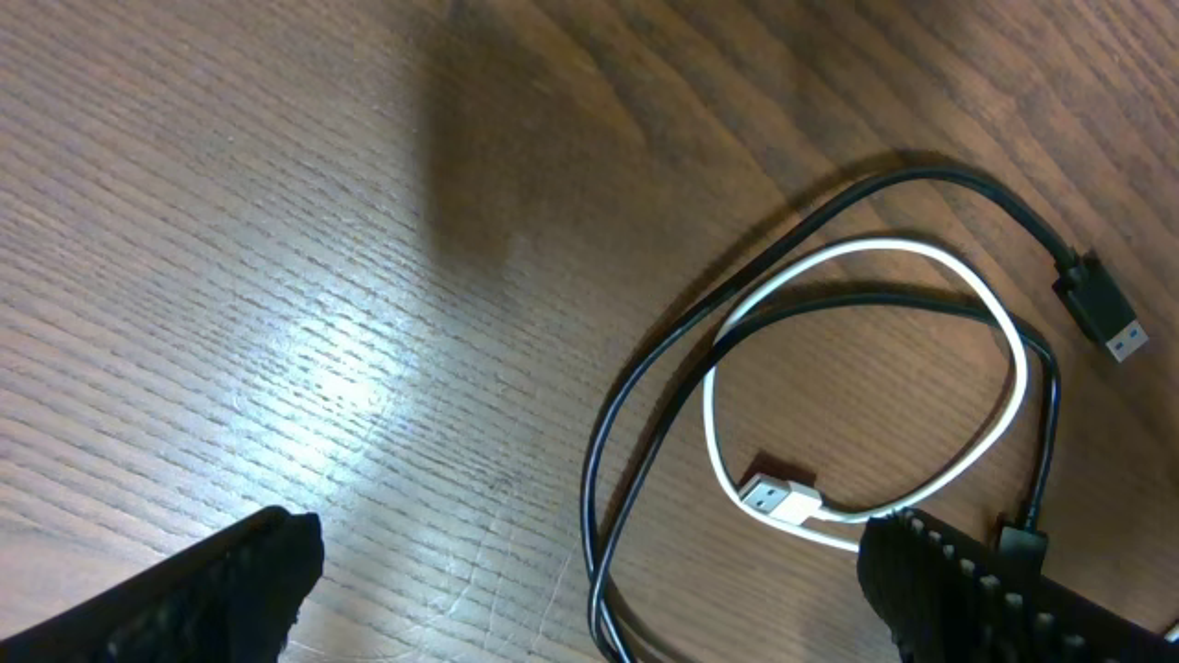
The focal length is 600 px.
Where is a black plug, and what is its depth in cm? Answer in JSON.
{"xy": [1102, 308], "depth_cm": 19.8}
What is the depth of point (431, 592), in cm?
19.8
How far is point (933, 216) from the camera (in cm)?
18.4
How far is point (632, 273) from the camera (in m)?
0.18
